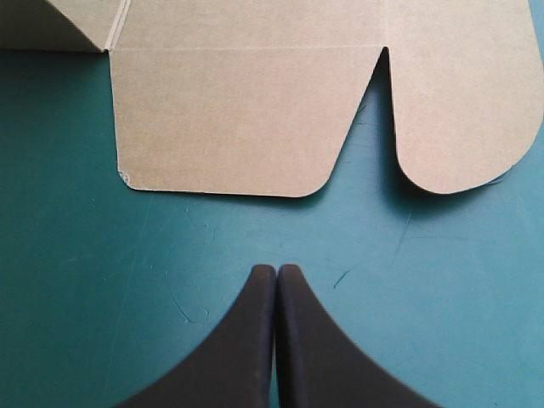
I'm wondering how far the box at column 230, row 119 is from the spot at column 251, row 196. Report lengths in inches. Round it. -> 2 in
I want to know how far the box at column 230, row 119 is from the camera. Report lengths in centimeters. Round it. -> 26 cm
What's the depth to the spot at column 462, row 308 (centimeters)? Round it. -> 21 cm
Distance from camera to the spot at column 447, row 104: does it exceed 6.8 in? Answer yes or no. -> yes
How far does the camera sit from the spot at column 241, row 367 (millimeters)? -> 70 mm
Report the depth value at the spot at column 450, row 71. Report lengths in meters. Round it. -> 0.26 m
